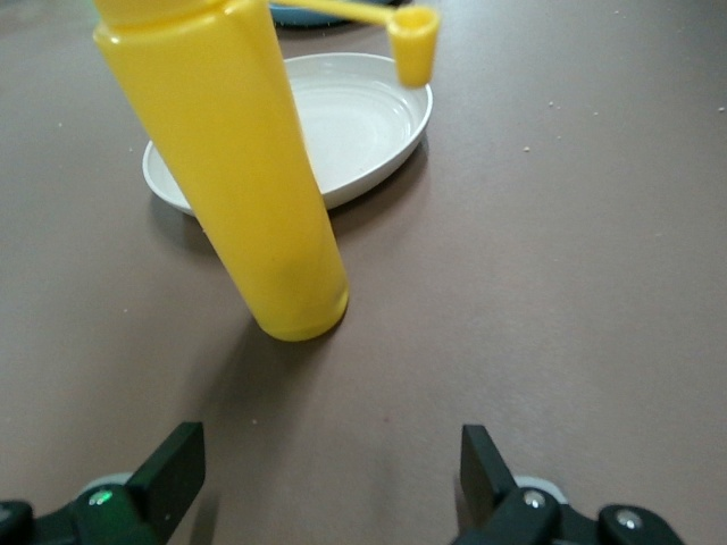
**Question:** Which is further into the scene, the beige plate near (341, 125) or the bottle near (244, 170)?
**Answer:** The beige plate.

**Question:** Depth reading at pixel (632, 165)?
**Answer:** 24.5 cm.

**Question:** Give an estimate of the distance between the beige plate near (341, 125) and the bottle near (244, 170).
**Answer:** 20.2 cm.

